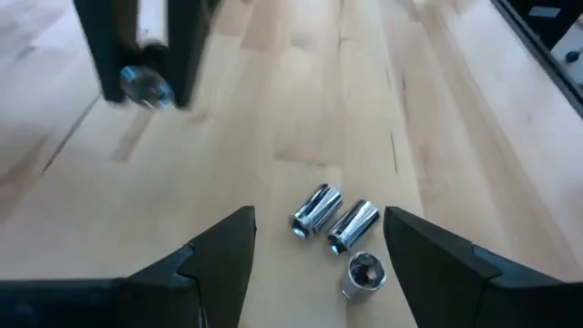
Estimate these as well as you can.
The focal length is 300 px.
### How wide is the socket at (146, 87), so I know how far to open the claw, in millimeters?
I'd estimate 13 mm.

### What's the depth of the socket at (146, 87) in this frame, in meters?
The camera is 0.106 m from the socket at (146, 87).

